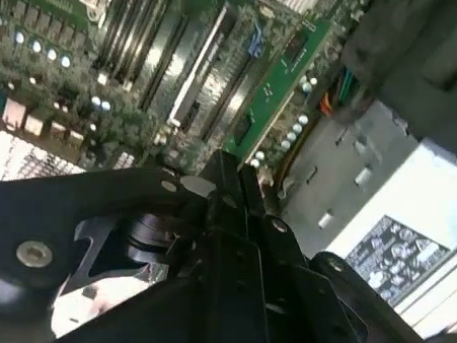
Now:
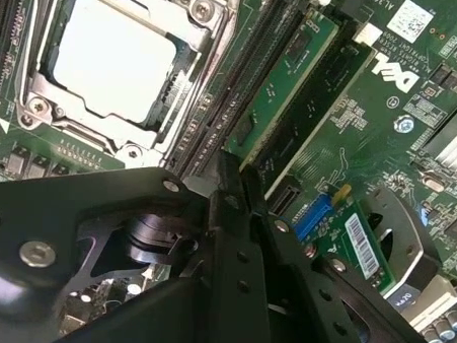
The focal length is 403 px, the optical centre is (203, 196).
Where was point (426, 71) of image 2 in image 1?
out of view
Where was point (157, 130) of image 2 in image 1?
out of view
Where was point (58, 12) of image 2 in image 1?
out of view
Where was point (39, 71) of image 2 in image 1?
out of view
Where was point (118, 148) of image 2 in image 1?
out of view
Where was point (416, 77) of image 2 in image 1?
out of view
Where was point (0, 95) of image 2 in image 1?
out of view
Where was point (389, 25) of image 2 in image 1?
out of view
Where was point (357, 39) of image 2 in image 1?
out of view
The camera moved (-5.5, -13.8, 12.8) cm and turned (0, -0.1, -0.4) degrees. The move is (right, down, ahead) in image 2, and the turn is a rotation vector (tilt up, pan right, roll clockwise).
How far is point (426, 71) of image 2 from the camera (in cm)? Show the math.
Match in image 1: out of view, so can't triangulate
Depth by eye ≈ 16.1 cm
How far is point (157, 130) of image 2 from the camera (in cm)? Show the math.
Match in image 1: out of view, so can't triangulate
Depth by eye ≈ 18.0 cm
